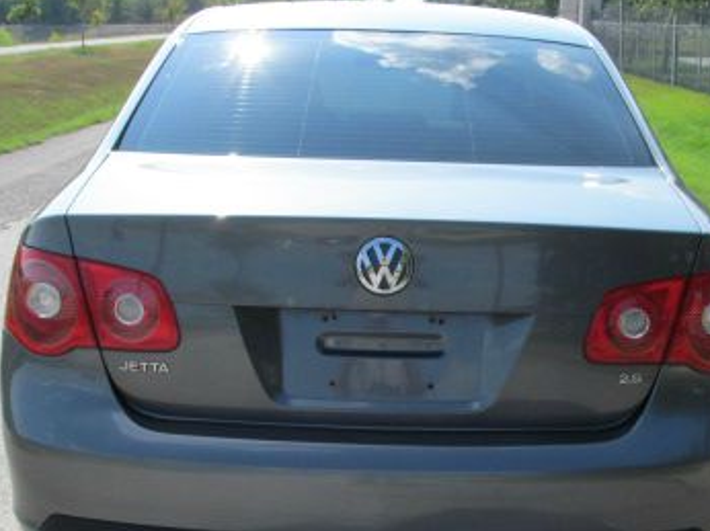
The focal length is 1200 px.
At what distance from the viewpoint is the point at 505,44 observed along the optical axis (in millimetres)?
3980

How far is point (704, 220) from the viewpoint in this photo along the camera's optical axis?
2.93 m

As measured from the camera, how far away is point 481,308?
8.81 ft

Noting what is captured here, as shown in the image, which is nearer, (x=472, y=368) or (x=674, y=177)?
(x=472, y=368)

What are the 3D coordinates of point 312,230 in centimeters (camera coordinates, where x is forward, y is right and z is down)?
(270, -9, -8)

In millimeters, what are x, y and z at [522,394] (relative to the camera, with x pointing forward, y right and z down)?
(2712, 381, 295)

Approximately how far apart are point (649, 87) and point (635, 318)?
28.4 meters

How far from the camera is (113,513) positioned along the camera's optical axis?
2749 millimetres

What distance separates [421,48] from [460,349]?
145 centimetres

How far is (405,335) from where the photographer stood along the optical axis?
8.87ft

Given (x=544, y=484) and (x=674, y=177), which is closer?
(x=544, y=484)

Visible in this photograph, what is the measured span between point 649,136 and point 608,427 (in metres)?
1.17

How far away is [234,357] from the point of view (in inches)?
107

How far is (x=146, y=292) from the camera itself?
2756 millimetres

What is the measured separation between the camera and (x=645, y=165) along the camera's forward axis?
134 inches

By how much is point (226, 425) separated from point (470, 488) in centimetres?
57

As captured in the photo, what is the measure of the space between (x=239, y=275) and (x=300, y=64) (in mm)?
1202

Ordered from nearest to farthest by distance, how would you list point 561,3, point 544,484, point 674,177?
1. point 544,484
2. point 674,177
3. point 561,3

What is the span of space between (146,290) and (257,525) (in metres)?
0.59

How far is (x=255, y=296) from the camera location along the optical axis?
2708mm

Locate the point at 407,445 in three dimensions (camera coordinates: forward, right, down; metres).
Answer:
(2.67, 0.12, 0.40)

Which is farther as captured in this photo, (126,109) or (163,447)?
(126,109)

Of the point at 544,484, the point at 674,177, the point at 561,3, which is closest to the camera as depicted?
the point at 544,484
